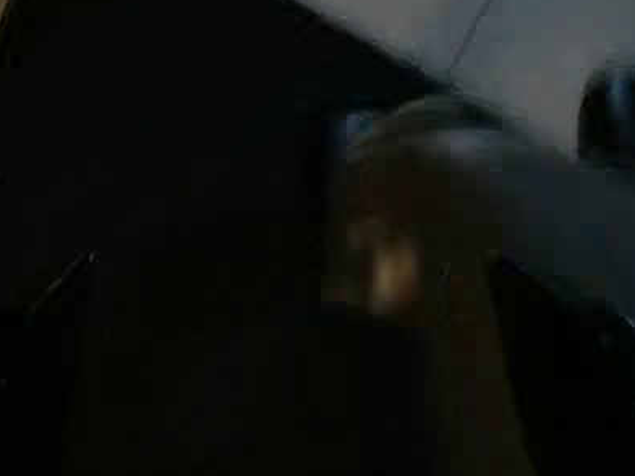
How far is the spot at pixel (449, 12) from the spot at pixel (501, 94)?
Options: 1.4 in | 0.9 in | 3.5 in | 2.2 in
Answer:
3.5 in
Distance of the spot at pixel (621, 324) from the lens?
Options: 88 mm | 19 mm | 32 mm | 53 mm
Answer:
88 mm
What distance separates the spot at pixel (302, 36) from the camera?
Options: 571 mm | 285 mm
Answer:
571 mm
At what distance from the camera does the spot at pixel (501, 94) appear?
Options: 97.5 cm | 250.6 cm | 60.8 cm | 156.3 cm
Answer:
60.8 cm
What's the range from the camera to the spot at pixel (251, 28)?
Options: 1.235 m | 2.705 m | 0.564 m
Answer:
0.564 m
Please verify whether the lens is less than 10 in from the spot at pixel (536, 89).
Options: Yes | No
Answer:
No
